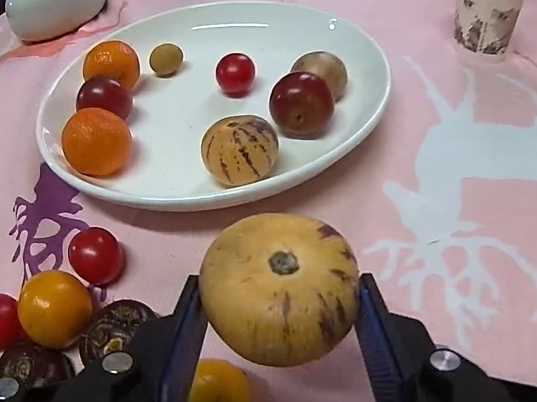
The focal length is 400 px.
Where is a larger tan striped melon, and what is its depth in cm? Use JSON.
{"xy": [280, 298], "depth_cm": 9.6}
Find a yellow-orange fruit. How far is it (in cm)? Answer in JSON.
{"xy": [54, 308], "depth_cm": 15.2}
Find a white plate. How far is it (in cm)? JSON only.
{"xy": [341, 38], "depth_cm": 31.4}
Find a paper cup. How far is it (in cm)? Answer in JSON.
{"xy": [489, 18], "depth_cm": 29.2}
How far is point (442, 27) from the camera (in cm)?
36.5
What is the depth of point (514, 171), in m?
0.23
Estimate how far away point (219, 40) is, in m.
0.35
